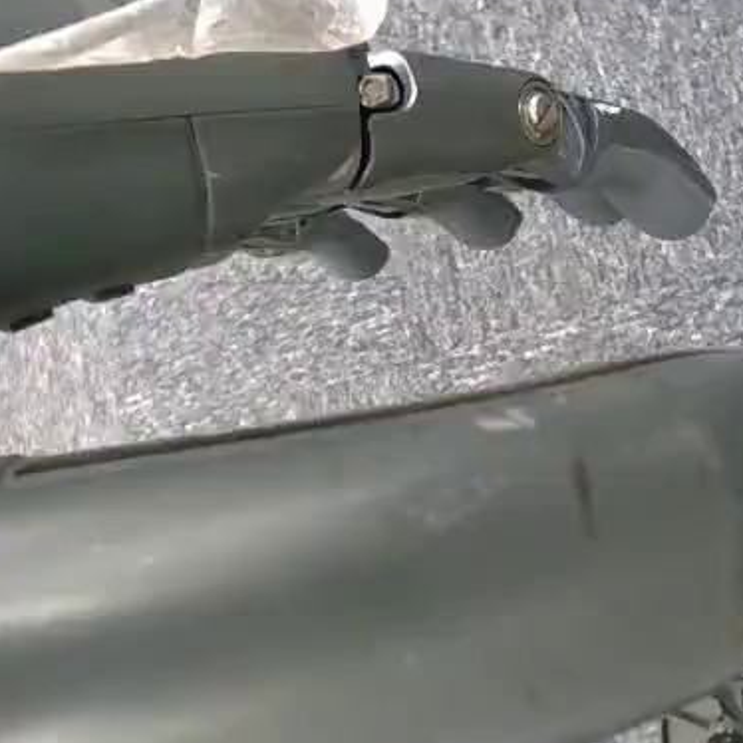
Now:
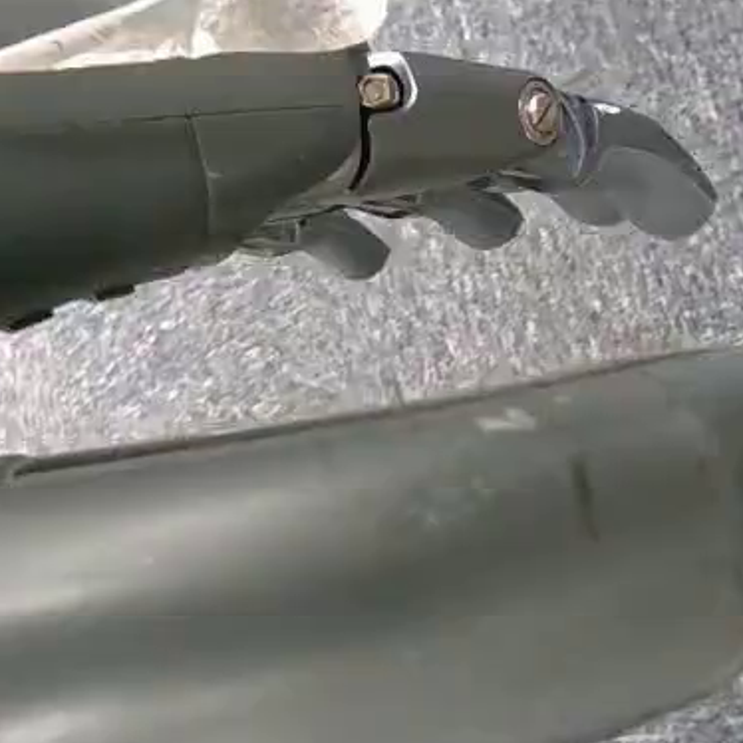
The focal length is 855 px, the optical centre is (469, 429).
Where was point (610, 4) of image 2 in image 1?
out of view
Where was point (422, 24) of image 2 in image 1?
out of view
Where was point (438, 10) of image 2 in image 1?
out of view
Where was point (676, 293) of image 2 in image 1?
out of view
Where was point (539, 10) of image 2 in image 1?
out of view
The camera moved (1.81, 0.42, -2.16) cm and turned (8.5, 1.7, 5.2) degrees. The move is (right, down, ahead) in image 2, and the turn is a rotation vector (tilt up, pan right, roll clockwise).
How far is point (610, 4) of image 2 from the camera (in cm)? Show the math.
Match in image 1: out of view, so can't triangulate
Estimated depth ≈ 67.2 cm
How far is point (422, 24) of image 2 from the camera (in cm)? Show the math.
Match in image 1: out of view, so can't triangulate
Estimated depth ≈ 76.8 cm
